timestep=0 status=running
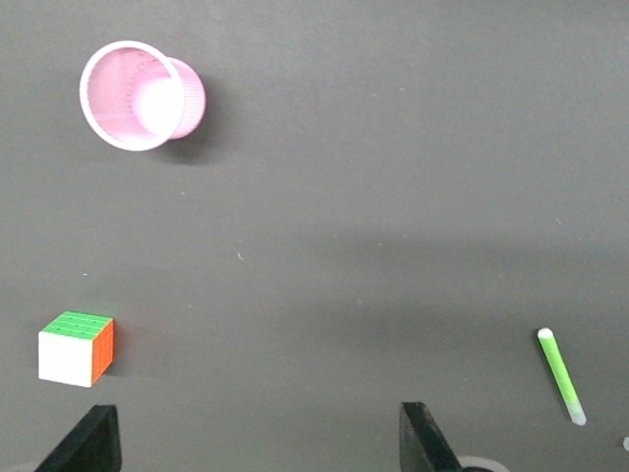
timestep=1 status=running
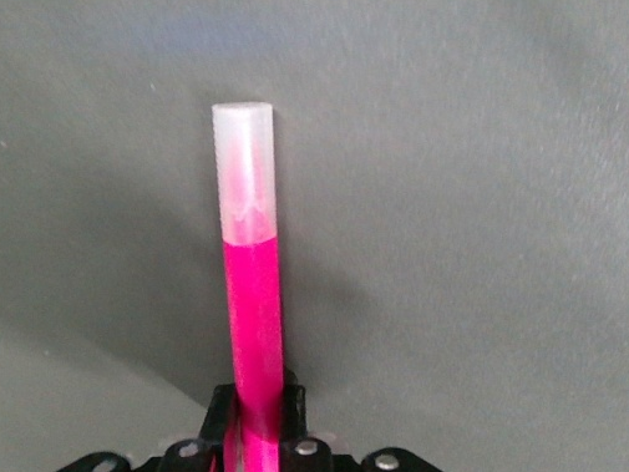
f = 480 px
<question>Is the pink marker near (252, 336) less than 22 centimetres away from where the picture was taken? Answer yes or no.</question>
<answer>Yes</answer>
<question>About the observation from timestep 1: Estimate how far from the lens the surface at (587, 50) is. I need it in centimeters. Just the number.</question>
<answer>11.7</answer>
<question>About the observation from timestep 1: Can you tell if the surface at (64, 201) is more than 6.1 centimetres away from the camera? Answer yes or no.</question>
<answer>Yes</answer>
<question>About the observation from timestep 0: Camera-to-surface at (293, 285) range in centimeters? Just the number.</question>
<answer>55.1</answer>
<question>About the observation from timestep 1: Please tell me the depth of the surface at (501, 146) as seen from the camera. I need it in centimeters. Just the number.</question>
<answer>12.7</answer>
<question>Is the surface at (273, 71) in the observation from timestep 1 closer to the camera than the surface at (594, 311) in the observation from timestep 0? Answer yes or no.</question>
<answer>Yes</answer>
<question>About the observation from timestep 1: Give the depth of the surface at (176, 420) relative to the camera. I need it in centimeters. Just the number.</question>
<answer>17.2</answer>
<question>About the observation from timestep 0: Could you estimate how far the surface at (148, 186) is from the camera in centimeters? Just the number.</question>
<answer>52.6</answer>
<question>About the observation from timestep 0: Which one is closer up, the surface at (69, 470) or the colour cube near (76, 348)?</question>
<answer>surface at (69, 470)</answer>
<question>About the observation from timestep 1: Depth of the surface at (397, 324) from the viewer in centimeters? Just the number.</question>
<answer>14.8</answer>
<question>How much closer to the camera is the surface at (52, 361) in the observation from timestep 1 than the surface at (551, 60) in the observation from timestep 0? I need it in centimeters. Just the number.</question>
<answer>31.6</answer>
